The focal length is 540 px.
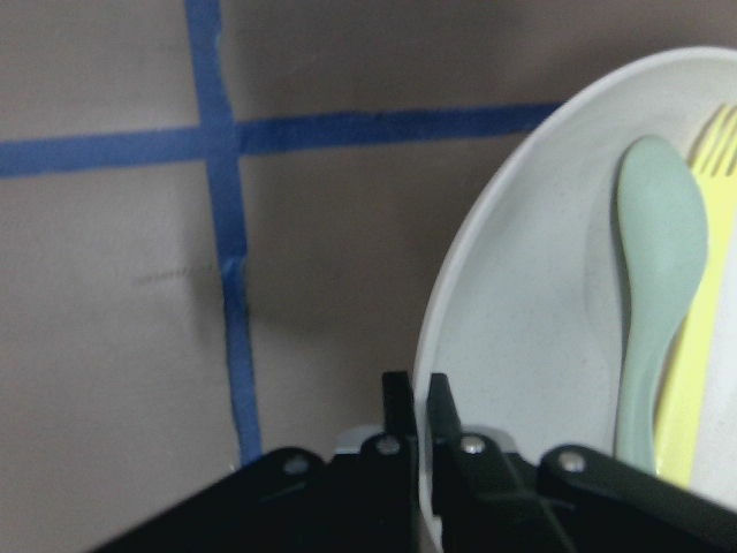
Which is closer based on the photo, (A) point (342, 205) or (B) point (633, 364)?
(A) point (342, 205)

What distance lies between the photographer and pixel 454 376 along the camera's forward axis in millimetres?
176

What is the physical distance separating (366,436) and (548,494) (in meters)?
0.038

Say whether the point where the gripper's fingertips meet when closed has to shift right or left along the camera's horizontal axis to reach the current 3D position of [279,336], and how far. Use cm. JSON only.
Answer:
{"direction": "left", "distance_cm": 4.5}

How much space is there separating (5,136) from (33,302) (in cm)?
4.9

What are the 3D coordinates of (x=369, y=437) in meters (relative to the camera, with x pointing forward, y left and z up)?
(0.115, 0.002, -0.035)

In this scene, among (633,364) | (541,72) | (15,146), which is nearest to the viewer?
(15,146)

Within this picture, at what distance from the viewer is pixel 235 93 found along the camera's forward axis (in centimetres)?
16.1

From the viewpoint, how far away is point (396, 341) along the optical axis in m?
0.191

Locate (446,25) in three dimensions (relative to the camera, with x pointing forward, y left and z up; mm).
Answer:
(167, -21, 77)

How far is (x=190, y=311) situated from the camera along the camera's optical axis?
0.574 ft

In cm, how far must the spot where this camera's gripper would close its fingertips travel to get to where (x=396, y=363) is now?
3.5

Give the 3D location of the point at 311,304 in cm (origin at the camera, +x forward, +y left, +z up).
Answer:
(18.2, 2.2, -1.0)

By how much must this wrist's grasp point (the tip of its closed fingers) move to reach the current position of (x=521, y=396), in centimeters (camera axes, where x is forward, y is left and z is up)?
(2.8, -3.8, -0.4)

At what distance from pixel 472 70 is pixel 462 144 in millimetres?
23

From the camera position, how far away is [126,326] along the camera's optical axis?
172 mm

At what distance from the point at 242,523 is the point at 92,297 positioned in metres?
0.107

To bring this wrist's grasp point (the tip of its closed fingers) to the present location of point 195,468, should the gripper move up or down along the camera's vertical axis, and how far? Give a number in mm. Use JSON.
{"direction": "down", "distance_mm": 29}

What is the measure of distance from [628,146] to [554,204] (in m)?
0.031

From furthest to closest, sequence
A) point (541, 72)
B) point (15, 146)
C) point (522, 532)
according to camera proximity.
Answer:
point (541, 72) > point (15, 146) > point (522, 532)

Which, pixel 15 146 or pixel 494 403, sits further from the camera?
pixel 494 403

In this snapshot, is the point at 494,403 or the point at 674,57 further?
the point at 494,403

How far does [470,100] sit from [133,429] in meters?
0.156

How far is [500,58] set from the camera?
0.566 feet

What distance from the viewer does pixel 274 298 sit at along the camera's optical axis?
17.9 centimetres

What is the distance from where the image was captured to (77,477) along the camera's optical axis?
181mm

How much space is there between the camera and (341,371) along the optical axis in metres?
0.190
